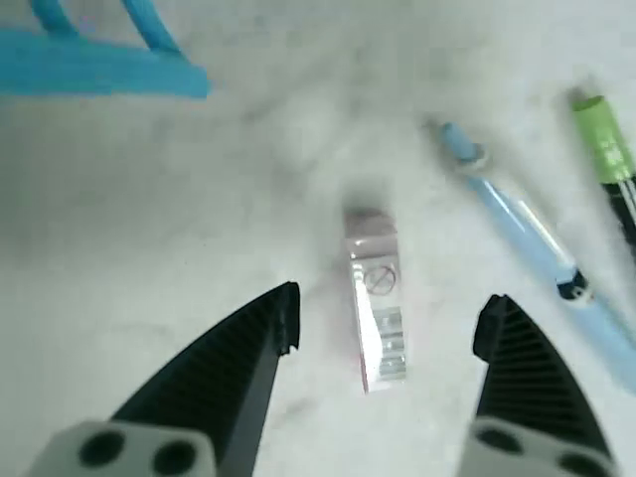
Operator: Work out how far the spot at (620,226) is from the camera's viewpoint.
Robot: 158 mm
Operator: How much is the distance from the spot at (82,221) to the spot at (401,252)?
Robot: 115 mm
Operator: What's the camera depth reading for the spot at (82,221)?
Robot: 160 mm
